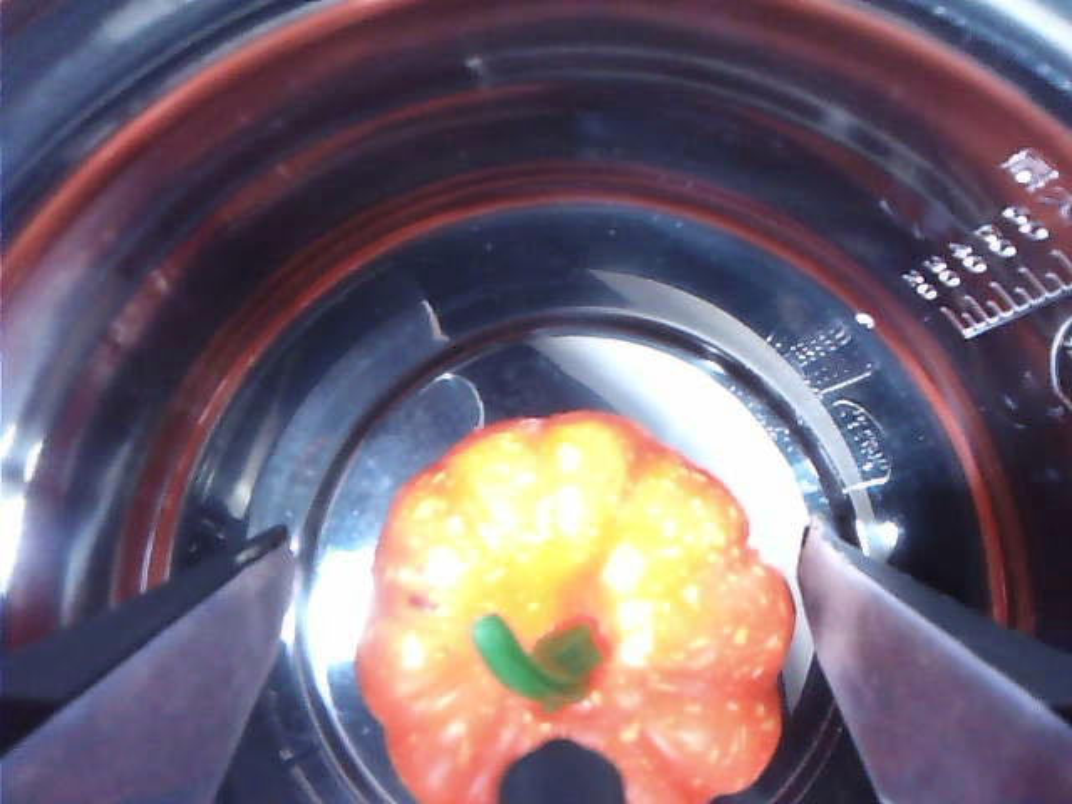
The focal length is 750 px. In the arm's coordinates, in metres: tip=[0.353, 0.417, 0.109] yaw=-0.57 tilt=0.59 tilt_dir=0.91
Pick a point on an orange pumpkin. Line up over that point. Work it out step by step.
Orange pumpkin: pixel (587, 587)
Going straight down, the gripper lands at: (548, 545)
Error right in the image ~ 0.004 m
Error up in the image ~ -0.007 m
Image right, in the arm's axes = (cos(yaw), sin(yaw)) = (cos(-0.57), sin(-0.57)) = (0.842, -0.540)
Image up, in the arm's axes = (-sin(yaw), cos(yaw)) = (0.540, 0.842)
Move = error right * image right + error up * image up = 0.004 * (0.842, -0.540) + (-0.007) * (0.540, 0.842) = (0.000, -0.008) m
Target = tip + move = (0.353, 0.417) + (0.000, -0.008) = (0.353, 0.409) m
Length of the move = sqrt(0.000**2 + (-0.008)**2) = 0.008 m
Lined up already (within 0.02 m)? 0.008 < 0.02, so yes
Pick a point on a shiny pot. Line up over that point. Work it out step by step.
Shiny pot: pixel (938, 220)
Going straight down, the gripper lands at: (548, 545)
Error right in the image ~ 0.068 m
Error up in the image ~ 0.058 m
Image right, in the arm's axes = (cos(yaw), sin(yaw)) = (cos(-0.57), sin(-0.57)) = (0.842, -0.540)
Image up, in the arm's axes = (-sin(yaw), cos(yaw)) = (0.540, 0.842)
Move = error right * image right + error up * image up = 0.068 * (0.842, -0.540) + 0.058 * (0.540, 0.842) = (0.089, 0.012) m
Target = tip + move = (0.353, 0.417) + (0.089, 0.012) = (0.442, 0.429) m
Length of the move = sqrt(0.089**2 + 0.012**2) = 0.090 m
Lined up already (within 0.02 m)? 0.090 >= 0.02, so no
